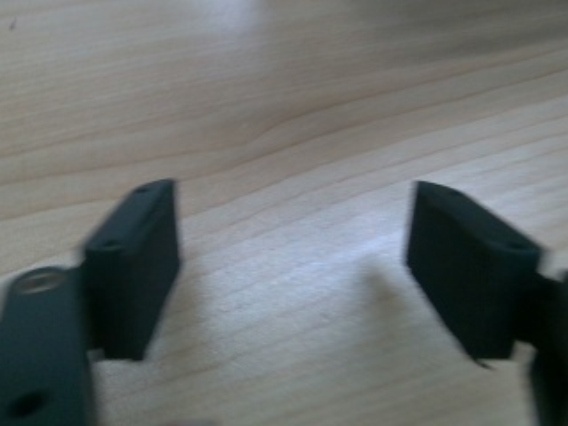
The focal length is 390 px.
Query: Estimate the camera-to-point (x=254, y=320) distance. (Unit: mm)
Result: roughly 108 mm
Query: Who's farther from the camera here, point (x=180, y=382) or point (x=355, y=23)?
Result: point (x=355, y=23)
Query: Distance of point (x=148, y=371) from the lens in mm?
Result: roughly 100 mm
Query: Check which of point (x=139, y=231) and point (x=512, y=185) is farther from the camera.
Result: point (x=512, y=185)
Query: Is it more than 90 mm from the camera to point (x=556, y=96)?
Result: yes
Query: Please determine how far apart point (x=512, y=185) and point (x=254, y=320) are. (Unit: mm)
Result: roughly 98 mm
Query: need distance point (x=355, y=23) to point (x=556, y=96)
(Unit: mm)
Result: roughly 85 mm
